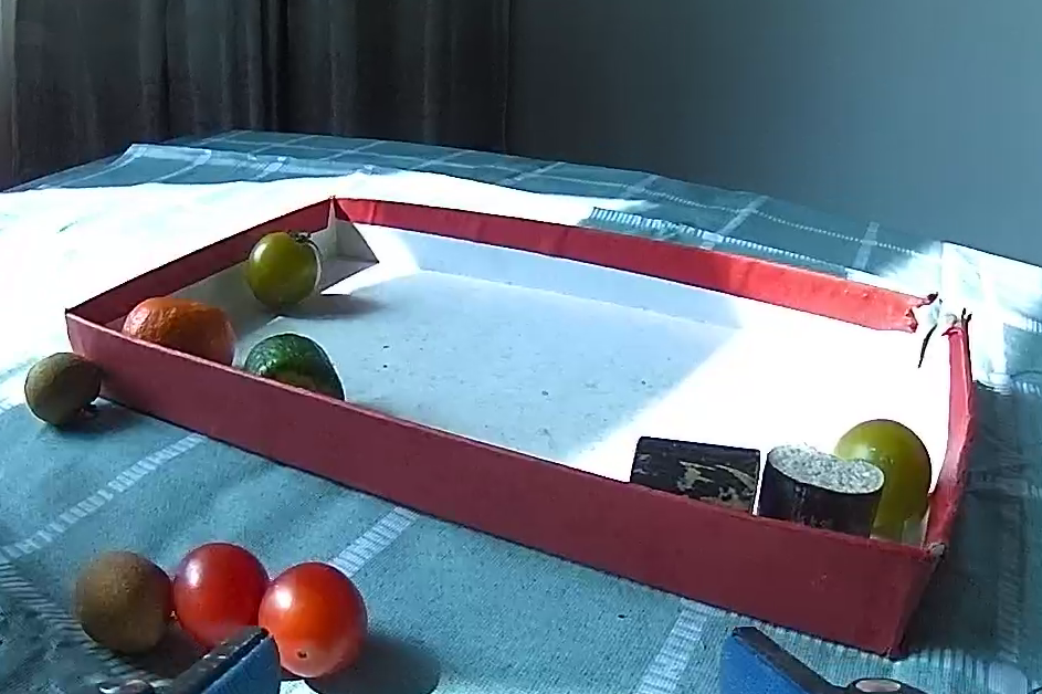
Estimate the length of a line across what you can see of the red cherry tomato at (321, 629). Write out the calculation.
Actual size ≈ 2.6 cm
Opposite edges: (288, 569), (342, 668)
Size in pixels = sqrt((342 - 288)^2 + (668 - 569)^2) = 113 px
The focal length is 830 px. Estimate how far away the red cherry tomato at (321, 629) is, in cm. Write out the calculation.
Depth = focal length * actual size / size in pixels = 830 * 2.6 / 113 = 19.1 cm
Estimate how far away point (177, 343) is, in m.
0.284
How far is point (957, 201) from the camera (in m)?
0.961
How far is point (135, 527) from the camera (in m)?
0.235
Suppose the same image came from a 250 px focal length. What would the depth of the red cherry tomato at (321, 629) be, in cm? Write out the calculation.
Depth = focal length * actual size / size in pixels = 250 * 2.6 / 113 = 5.8 cm
